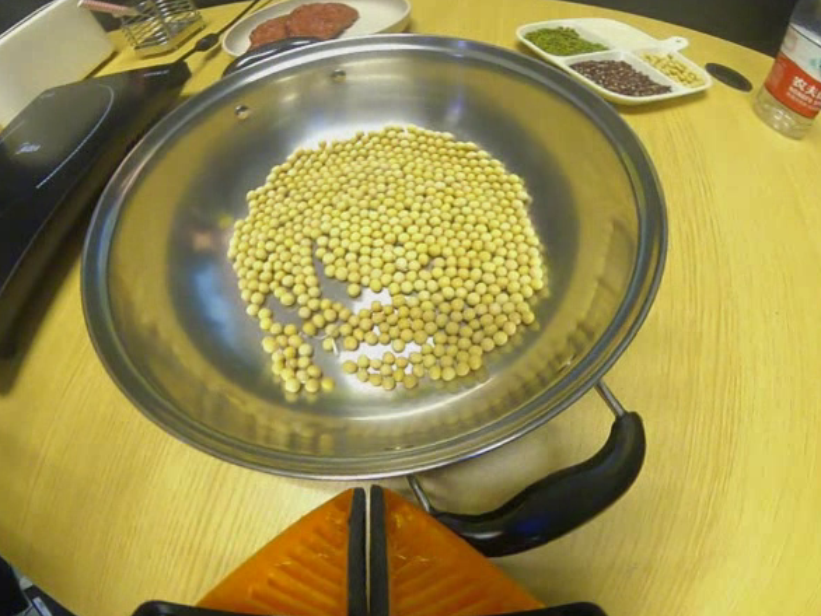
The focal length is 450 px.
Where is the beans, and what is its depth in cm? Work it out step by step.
Location: (390, 249)
Opposite edges: (243, 299), (533, 223)
Size in the image = sqrt((533 - 243)^2 + (299 - 223)^2) = 300 px
Physical size ≈ 15.8 cm
Depth = focal length * physical size / size in the image = 450 * 15.8 / 300 = 23.7 cm
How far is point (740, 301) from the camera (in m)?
0.200
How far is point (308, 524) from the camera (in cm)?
11.6
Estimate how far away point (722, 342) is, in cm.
19.2
